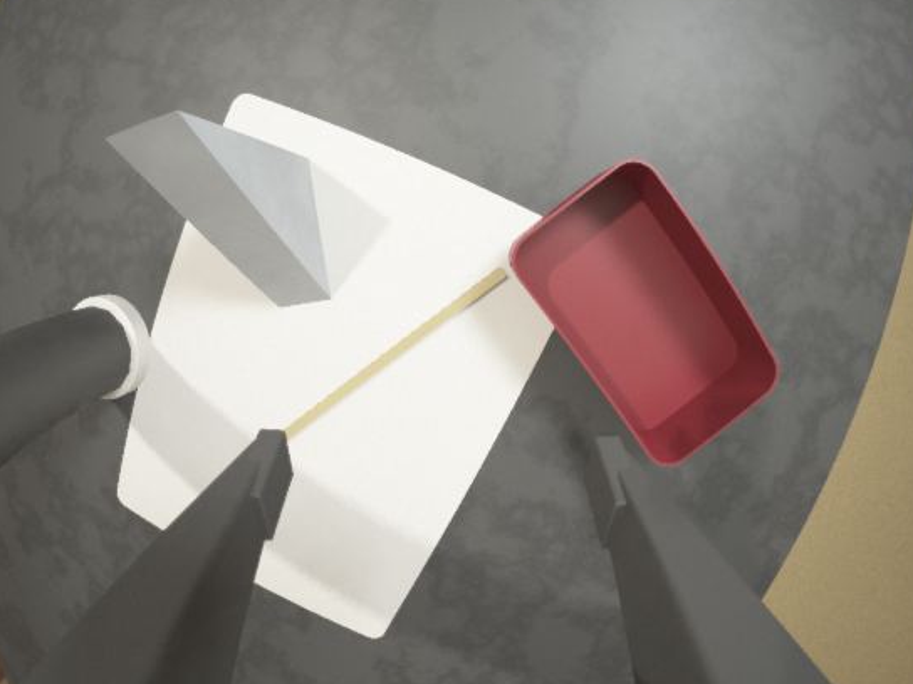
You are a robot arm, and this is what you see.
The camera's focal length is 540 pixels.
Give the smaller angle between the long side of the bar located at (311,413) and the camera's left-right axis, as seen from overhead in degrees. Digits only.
37
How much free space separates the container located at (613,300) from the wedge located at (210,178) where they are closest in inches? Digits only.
5
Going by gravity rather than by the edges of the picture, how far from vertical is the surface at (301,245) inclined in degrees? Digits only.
0
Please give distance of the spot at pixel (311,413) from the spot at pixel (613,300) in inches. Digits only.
9
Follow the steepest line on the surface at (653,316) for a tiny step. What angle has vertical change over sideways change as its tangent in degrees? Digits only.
0
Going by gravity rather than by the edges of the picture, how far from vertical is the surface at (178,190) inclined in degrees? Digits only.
31
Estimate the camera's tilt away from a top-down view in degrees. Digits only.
12
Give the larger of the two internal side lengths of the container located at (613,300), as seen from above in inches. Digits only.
7
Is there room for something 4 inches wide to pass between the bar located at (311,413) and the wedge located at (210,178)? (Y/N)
N
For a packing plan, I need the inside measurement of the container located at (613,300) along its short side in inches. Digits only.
4
